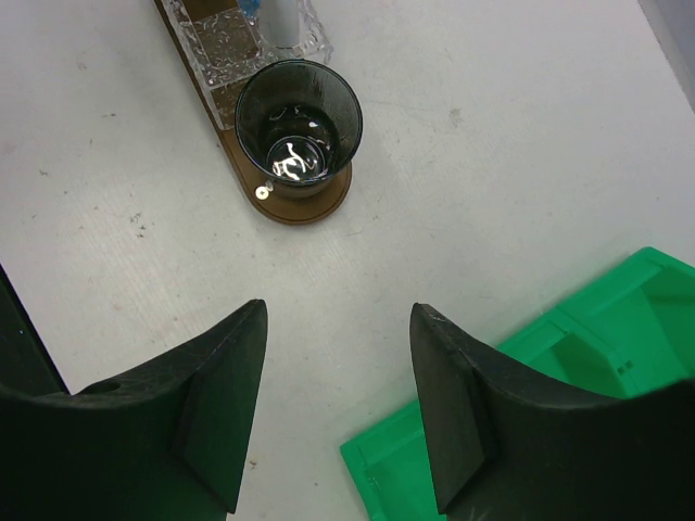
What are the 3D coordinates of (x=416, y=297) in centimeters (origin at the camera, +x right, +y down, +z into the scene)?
(6.9, 3.8, 41.6)

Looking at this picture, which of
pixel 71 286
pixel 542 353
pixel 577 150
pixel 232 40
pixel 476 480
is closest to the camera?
pixel 476 480

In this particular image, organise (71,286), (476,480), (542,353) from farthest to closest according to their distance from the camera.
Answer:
1. (542,353)
2. (71,286)
3. (476,480)

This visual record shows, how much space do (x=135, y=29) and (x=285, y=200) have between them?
218mm

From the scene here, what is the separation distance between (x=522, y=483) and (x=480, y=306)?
37.9 cm

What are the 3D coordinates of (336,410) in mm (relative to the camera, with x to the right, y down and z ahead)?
(-9, 142, 398)

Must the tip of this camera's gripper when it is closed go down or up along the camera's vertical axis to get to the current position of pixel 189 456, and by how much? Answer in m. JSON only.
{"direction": "down", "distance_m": 0.017}

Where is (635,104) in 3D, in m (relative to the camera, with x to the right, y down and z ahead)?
(0.319, -0.170, 0.464)

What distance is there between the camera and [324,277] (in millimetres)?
405

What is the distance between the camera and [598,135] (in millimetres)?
456

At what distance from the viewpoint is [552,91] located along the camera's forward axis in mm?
451

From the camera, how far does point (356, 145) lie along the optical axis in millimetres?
278

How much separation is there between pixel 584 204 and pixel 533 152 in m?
0.078

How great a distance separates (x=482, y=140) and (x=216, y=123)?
26.1 cm

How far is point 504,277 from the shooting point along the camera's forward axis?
1.412ft

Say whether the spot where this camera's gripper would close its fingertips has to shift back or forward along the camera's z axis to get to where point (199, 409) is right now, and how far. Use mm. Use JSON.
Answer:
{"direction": "back", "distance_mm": 67}

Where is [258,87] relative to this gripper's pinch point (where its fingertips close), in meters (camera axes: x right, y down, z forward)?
(-0.054, -0.131, 0.130)

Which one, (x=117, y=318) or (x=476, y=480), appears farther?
(x=117, y=318)

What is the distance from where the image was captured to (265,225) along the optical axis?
1.314ft

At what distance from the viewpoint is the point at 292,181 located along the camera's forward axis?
0.926 ft

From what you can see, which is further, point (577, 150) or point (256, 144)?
point (577, 150)

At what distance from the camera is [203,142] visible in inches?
15.64

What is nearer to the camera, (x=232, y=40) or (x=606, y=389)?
(x=232, y=40)

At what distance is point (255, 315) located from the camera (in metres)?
0.134

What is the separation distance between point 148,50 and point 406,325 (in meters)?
0.356

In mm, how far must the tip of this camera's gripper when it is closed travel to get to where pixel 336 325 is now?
258

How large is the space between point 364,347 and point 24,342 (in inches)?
11.75
